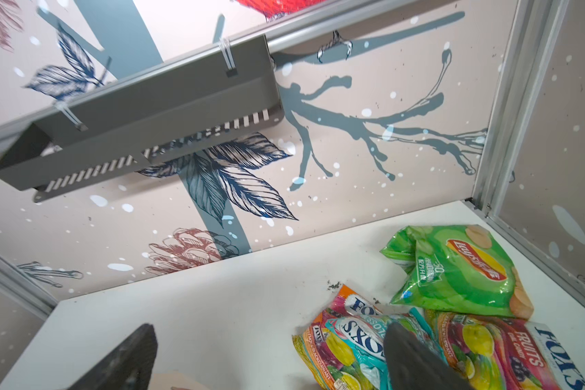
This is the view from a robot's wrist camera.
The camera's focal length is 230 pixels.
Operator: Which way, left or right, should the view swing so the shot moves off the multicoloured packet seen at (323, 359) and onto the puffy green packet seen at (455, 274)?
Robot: right
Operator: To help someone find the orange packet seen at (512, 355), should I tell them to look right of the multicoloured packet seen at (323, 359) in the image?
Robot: yes
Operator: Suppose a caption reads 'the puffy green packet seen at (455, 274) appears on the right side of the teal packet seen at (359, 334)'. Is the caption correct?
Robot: yes
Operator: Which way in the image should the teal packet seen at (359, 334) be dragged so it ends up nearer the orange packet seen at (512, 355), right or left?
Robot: right
